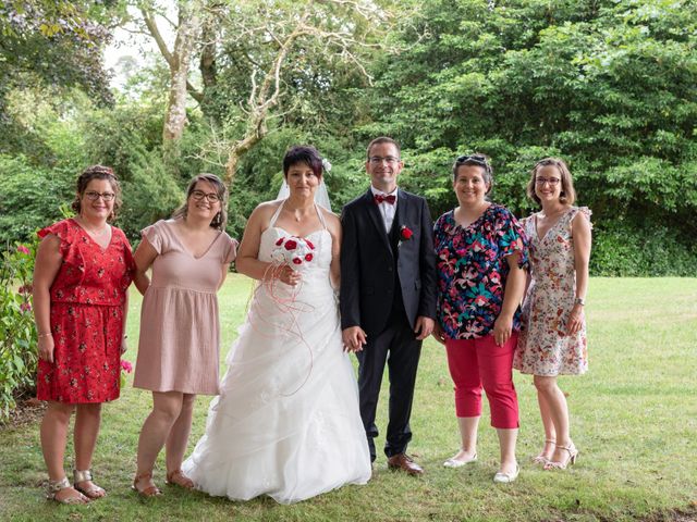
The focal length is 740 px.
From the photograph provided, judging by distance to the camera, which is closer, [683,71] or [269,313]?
[269,313]

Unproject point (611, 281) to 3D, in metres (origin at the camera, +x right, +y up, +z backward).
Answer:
(5.14, -0.39, -14.55)

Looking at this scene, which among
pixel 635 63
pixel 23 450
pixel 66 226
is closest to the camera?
pixel 66 226

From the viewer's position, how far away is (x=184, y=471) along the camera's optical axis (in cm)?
429

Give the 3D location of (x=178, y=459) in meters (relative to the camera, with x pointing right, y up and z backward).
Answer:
(-0.97, -1.13, -4.24)

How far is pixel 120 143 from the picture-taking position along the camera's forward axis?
1994cm

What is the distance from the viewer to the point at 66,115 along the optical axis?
22.6 m

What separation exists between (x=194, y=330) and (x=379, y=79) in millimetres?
17381

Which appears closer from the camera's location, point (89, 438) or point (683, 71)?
point (89, 438)

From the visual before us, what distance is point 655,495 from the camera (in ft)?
13.8

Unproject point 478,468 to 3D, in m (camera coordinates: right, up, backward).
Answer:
(0.82, -1.30, -4.66)

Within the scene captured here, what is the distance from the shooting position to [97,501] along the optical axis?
13.0ft

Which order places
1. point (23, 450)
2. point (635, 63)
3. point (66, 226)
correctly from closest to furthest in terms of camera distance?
1. point (66, 226)
2. point (23, 450)
3. point (635, 63)

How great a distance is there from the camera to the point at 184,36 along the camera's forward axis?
59.2 ft

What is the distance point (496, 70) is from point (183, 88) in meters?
7.73

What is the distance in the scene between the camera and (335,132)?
20.6 m

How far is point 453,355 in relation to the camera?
453 centimetres

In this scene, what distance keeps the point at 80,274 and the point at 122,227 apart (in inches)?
634

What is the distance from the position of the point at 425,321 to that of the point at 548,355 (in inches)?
32.6

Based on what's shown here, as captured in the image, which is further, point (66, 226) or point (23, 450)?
point (23, 450)

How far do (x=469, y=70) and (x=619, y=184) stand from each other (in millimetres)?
4724

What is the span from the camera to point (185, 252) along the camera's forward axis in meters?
3.97

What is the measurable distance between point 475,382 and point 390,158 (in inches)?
58.1
